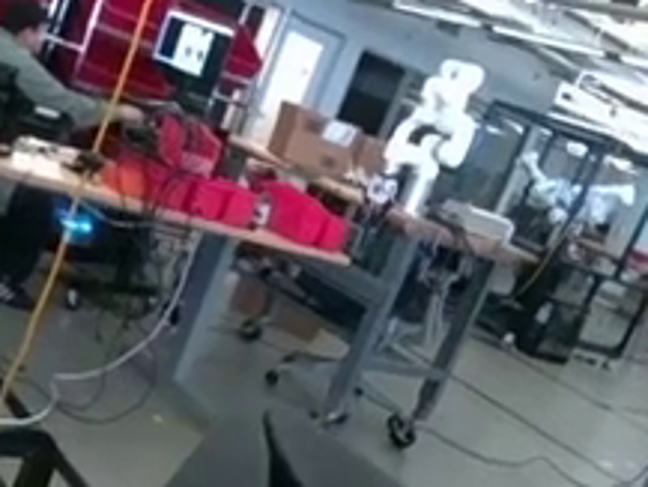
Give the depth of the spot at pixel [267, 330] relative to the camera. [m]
Depth: 4.777 m.
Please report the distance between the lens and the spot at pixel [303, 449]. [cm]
I'd say 9.3 cm.
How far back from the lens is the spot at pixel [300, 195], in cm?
339.1 cm or so.
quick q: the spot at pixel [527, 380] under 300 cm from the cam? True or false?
false
